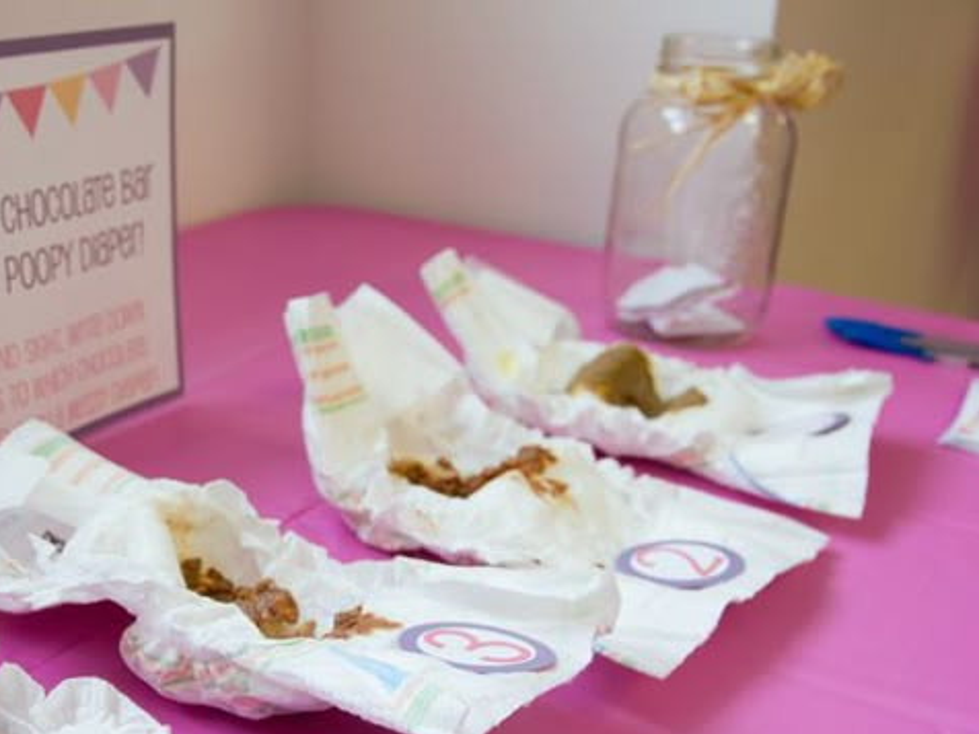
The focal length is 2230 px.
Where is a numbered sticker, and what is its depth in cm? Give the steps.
Pixel: (478, 646)
Edge pixels: (400, 634), (556, 658)
Apparent size = √((556 − 400)² + (658 − 634)²) = 158 px
Real size ≈ 5.3 cm
Distance from the camera = focal length × real size ÷ apparent size = 2230 × 5.3 ÷ 158 = 74.8 cm
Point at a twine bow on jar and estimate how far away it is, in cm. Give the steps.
Pixel: (747, 93)
Edge pixels: (657, 93), (840, 66)
Apparent size = √((840 − 657)² + (93 − 66)²) = 185 px
Real size ≈ 9.3 cm
Distance from the camera = focal length × real size ÷ apparent size = 2230 × 9.3 ÷ 185 = 112.1 cm
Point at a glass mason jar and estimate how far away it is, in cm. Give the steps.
Pixel: (700, 196)
Edge pixels: (675, 340), (724, 35)
Apparent size = √((724 − 675)² + (340 − 35)²) = 309 px
Real size ≈ 16.5 cm
Distance from the camera = focal length × real size ÷ apparent size = 2230 × 16.5 ÷ 309 = 119.1 cm
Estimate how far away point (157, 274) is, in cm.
100.3
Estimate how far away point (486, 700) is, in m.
0.71
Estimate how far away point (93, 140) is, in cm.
95.0
